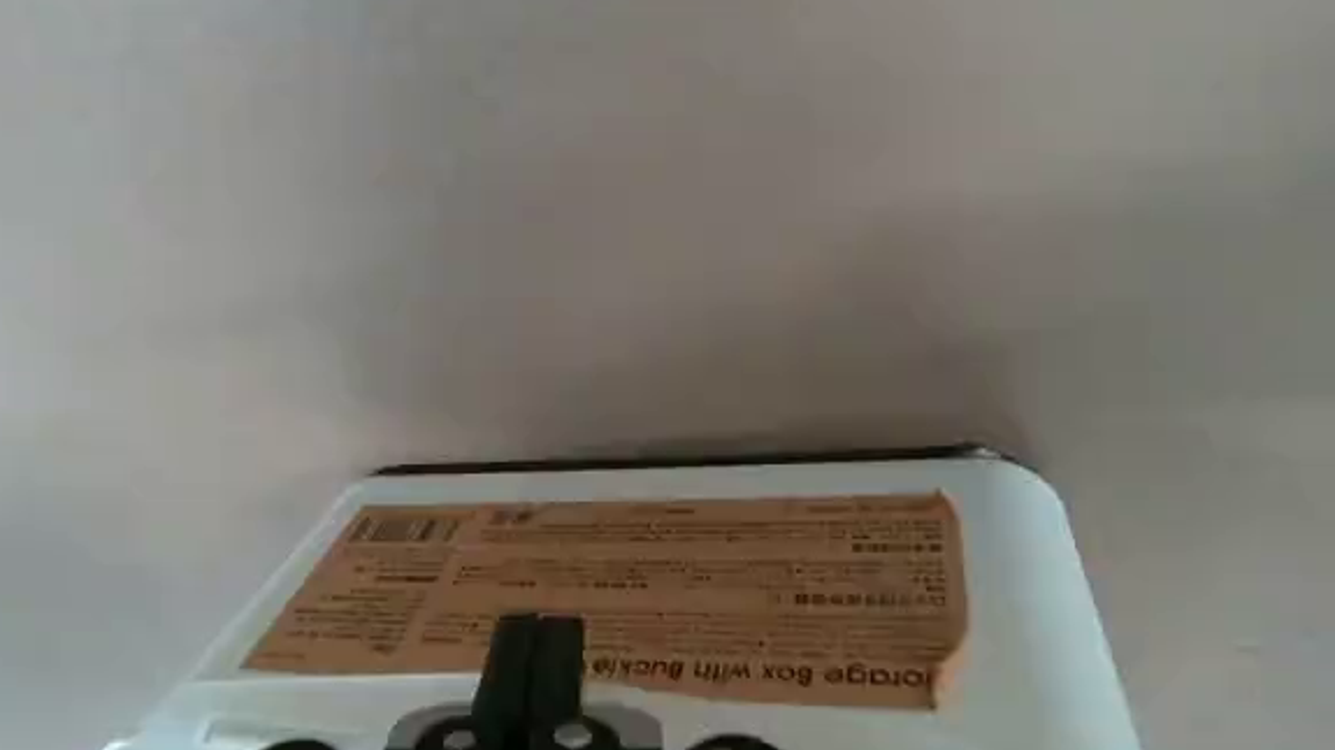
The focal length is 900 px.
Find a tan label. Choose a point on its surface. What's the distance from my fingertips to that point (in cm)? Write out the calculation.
Where the fingertips would meet: at (545, 653), depth ≈ 15.6 cm
Tan label: at (795, 600), depth ≈ 18.4 cm
Forward = object depth − fingertip depth = 18.4 − 15.6 = 2.8 cm
Right of the fingertips ≈ 4.9 cm
Down from the fingertips ≈ -0.1 cm
Total distance = √(forward² + right² + down²) = √(2.8² + 4.9² + (-0.1)²) = 5.6 cm
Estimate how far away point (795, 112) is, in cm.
18.8
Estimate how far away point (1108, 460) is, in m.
0.21
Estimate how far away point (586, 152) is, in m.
0.20
